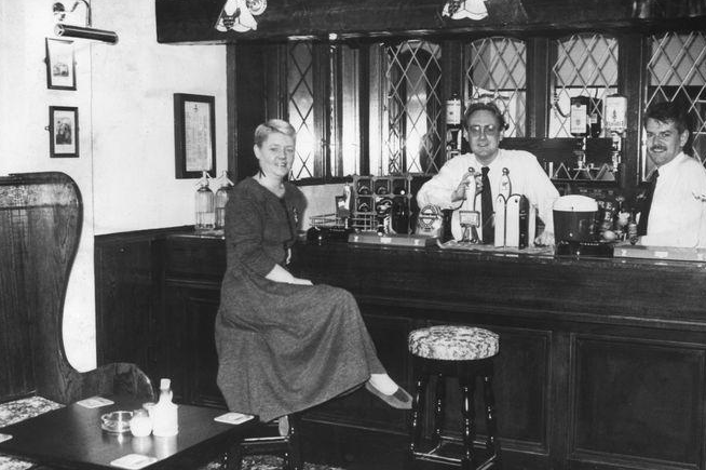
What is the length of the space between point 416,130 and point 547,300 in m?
3.72

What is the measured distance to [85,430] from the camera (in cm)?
312

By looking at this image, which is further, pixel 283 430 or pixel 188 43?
pixel 188 43

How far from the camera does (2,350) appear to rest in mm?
4140

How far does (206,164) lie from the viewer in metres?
5.69

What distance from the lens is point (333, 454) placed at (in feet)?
15.5

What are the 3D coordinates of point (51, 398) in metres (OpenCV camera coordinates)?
(-1.46, 0.79, 4.28)

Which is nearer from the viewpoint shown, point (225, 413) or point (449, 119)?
point (225, 413)

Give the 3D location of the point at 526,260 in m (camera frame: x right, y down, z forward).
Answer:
(0.83, 0.12, 4.16)

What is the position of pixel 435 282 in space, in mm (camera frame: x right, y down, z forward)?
(415, 239, 4400)

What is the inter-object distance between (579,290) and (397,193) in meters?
1.42

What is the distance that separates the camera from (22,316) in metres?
4.25

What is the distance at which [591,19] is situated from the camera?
441 cm

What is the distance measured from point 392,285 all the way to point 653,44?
3.56 m

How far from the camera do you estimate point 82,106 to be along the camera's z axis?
15.7 feet

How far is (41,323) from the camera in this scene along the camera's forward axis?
14.1ft

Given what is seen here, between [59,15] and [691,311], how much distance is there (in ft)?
11.1

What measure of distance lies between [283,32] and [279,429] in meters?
2.26

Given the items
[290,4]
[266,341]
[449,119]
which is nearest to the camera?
[266,341]

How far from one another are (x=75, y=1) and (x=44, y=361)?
1.88 meters

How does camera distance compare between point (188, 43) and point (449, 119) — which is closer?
point (188, 43)

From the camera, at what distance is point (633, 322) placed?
3936 mm

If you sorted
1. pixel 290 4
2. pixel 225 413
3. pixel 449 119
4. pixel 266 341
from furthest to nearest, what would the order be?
1. pixel 449 119
2. pixel 290 4
3. pixel 266 341
4. pixel 225 413
